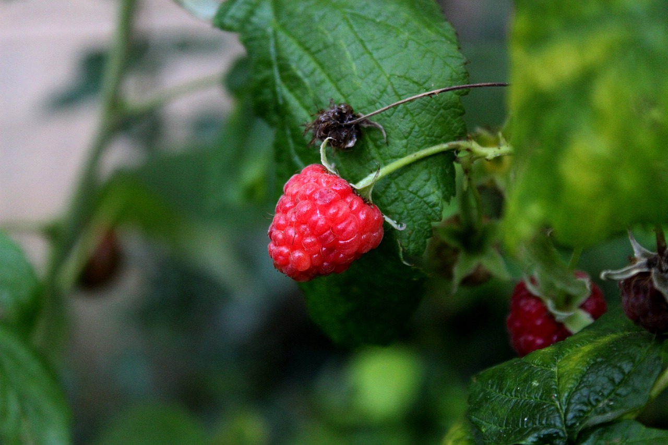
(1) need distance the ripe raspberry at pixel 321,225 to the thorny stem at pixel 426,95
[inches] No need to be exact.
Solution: ~1 inch
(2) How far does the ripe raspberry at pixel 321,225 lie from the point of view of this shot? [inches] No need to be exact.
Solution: I'd estimate 6 inches.
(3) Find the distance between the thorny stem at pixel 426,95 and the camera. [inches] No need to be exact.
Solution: About 6 inches from the camera.
